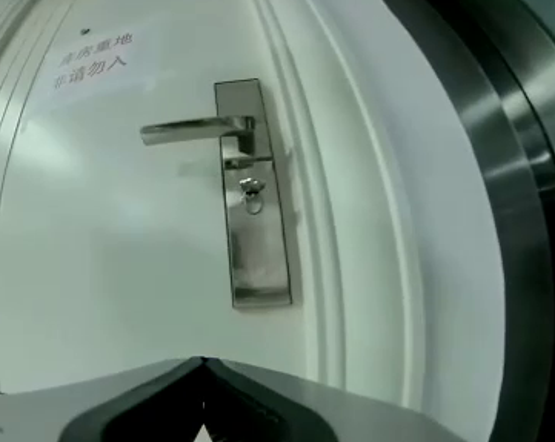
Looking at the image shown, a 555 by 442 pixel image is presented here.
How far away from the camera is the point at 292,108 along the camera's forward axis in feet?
0.994

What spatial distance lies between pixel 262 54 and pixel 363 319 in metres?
0.419

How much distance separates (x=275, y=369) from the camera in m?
0.244

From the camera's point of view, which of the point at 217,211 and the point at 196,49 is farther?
the point at 196,49

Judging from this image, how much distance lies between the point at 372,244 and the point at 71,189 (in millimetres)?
420

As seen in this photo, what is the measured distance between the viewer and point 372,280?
242 millimetres

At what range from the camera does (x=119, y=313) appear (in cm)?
23.4

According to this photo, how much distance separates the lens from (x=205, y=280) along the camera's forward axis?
10.28 inches

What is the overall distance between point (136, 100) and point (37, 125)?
9.02 inches

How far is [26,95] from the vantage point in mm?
301

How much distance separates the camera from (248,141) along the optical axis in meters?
0.275

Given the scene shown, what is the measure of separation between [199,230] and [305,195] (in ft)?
0.442

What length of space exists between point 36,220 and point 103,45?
40.5cm

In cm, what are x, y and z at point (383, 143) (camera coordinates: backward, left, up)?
(-27.7, -12.9, 9.2)

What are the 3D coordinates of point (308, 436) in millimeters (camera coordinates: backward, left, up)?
(-49, -12, -57)

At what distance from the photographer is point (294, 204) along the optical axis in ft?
0.942

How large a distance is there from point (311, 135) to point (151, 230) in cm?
23.6

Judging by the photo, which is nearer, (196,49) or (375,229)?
(375,229)

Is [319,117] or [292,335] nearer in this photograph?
[292,335]

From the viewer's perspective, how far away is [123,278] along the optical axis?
24.7 centimetres

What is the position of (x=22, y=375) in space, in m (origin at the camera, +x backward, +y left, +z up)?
(-0.175, 0.392, -0.248)
